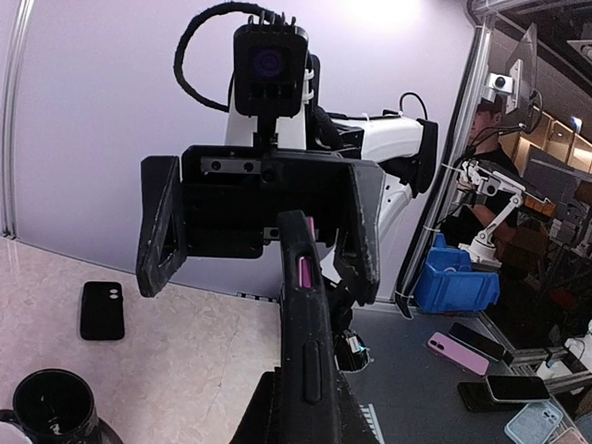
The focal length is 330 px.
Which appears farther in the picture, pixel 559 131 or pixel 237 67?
pixel 559 131

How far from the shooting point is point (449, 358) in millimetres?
584

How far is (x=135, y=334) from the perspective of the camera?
467mm

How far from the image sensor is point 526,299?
118.60 inches

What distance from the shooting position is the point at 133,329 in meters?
0.476

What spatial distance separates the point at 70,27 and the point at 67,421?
2.389 feet

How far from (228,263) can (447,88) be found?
2.016ft

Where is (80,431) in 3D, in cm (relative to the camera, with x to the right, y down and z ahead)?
(-19.7, 19.0, 20.8)

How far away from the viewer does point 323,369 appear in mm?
65

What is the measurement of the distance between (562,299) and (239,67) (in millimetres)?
3559

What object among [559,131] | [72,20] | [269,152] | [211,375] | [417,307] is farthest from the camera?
[559,131]

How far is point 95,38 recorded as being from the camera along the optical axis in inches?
20.34

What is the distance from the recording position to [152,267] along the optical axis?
12.7cm

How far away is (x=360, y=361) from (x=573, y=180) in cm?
444.8

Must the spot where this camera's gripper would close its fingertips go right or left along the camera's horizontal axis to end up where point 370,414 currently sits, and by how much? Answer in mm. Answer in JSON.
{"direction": "right", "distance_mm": 109}

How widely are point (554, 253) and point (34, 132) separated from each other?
13.656ft

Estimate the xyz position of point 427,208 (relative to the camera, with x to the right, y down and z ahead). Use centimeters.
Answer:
(29.5, -3.2, 69.8)

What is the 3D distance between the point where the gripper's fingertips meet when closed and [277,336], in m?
0.496

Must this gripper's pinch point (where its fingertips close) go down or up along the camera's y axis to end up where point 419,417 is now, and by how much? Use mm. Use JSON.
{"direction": "down", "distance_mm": 258}

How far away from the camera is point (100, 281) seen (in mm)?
549

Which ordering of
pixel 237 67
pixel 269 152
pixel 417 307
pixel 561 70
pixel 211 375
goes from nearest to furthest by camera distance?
1. pixel 237 67
2. pixel 269 152
3. pixel 211 375
4. pixel 417 307
5. pixel 561 70

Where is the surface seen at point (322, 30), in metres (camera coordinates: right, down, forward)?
(0.049, -0.371, 0.559)

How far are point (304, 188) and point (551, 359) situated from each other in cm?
85.3

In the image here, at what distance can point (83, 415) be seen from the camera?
0.261 metres

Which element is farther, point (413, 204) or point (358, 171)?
point (413, 204)

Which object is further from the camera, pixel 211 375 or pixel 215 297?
pixel 215 297

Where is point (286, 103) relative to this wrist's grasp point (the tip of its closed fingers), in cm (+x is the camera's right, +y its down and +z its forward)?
(-0.7, -11.1, 6.4)
